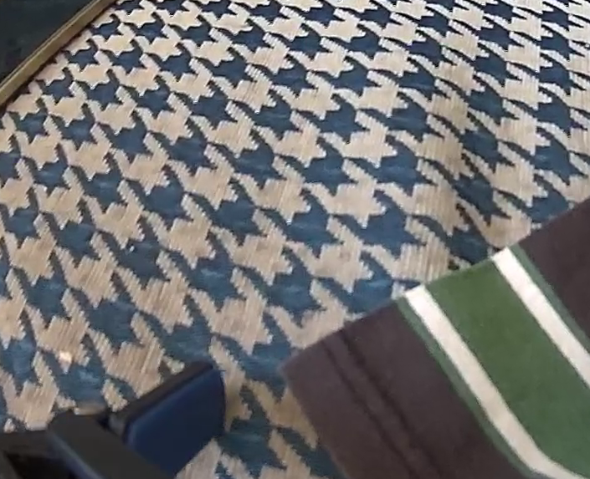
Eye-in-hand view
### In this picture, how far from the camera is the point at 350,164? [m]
0.199

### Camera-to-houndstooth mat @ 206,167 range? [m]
0.209

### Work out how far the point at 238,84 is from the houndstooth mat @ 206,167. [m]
0.043

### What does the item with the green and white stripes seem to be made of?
Fabric

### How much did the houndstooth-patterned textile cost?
The photo doesn't show what it cost, so I can't tell.

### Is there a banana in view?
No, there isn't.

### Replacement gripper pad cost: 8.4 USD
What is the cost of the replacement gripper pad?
8.4 USD

